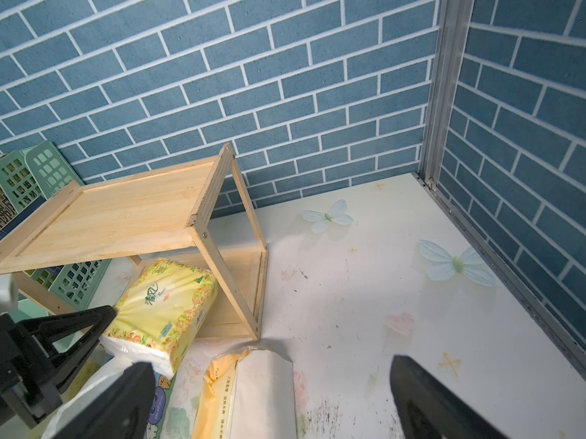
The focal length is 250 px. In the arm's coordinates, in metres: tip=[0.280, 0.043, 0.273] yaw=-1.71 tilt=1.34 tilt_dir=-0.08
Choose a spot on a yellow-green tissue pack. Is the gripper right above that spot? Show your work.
Yellow-green tissue pack: pixel (163, 307)
Spot straight below the gripper: below the picture
Error right in the picture ~ -0.161 m
Error up in the picture ~ 0.129 m
Picture right, in the arm's axes = (cos(yaw), sin(yaw)) = (cos(-1.71), sin(-1.71)) = (-0.139, -0.990)
Picture up, in the arm's axes = (-sin(yaw), cos(yaw)) = (0.990, -0.139)
Move = error right * picture right + error up * picture up = -0.161 * (-0.139, -0.990) + 0.129 * (0.990, -0.139) = (0.150, 0.141) m
Target = tip + move = (0.280, 0.043) + (0.150, 0.141) = (0.430, 0.184) m
Length of the move = sqrt(0.150**2 + 0.141**2) = 0.206 m
Lined up (within 0.02 m)? 0.206 >= 0.02, so no
